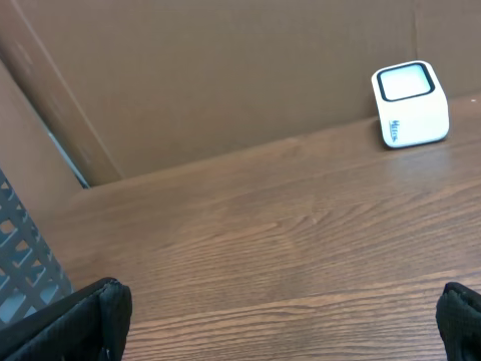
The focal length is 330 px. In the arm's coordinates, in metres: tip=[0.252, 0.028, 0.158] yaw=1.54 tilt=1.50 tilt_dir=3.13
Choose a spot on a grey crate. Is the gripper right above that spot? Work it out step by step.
Grey crate: at (13, 280)
Going straight down, the gripper lands: below the picture
Error right in the picture ≈ -0.242 m
Error up in the picture ≈ 0.120 m
Picture right, in the arm's axes = (cos(yaw), sin(yaw)) = (cos(1.54), sin(1.54)) = (0.031, 1.000)
Picture up, in the arm's axes = (-sin(yaw), cos(yaw)) = (-1.000, 0.031)
Move = error right × picture right + error up × picture up = -0.242 × (0.031, 1.000) + 0.120 × (-1.000, 0.031) = (-0.128, -0.238) m
Target = tip + move = (0.252, 0.028) + (-0.128, -0.238) = (0.124, -0.210) m
Distance to move = √((-0.128)² + (-0.238)²) = 0.270 m
Lined up (within 0.02 m)? 0.270 ≥ 0.02, so no
